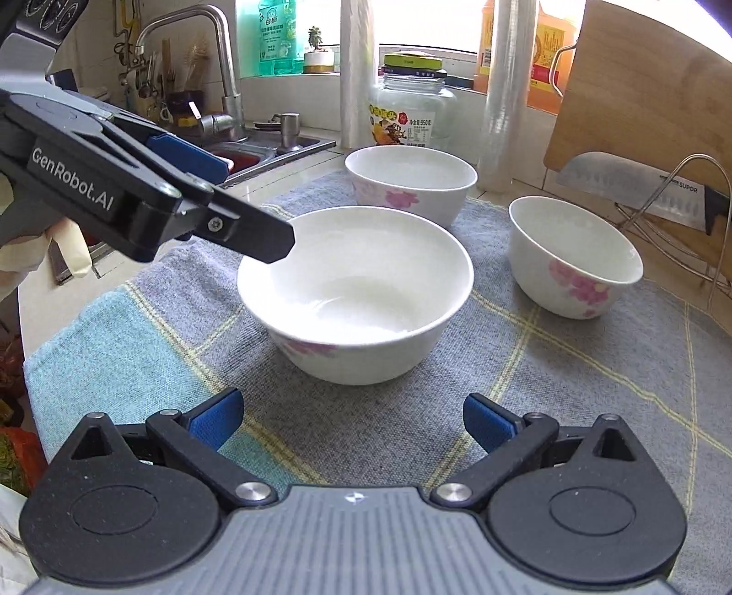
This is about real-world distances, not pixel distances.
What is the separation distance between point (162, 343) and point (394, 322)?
0.147m

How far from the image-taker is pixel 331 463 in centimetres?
14.4

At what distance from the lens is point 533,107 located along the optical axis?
1.110 ft

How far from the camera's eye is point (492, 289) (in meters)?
0.232

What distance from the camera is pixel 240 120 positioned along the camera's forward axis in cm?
53.4

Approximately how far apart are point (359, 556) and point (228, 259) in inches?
9.74

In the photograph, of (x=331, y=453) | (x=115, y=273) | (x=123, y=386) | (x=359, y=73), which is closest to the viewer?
(x=331, y=453)

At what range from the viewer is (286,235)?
0.421 ft

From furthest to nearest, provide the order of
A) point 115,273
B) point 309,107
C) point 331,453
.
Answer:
point 309,107 > point 115,273 > point 331,453

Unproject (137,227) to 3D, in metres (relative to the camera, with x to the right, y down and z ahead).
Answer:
(-0.050, -0.020, 0.065)

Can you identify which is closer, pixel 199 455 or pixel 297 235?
pixel 199 455

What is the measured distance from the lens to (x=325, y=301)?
0.204m

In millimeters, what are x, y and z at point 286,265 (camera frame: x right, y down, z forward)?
(-39, -27, 188)

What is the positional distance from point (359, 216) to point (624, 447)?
18.0 cm

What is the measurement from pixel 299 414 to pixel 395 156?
259 mm

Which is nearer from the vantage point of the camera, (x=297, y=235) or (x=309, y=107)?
(x=297, y=235)

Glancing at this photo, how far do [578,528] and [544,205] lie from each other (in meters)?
0.262

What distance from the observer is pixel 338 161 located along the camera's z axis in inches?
16.90

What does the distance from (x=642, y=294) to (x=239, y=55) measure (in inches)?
33.50

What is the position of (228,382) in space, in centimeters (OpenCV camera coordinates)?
(-6.7, 3.7, 17.0)

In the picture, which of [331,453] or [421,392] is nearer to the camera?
[331,453]

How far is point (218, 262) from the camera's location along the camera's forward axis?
0.248 metres

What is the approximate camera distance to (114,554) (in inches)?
1.24
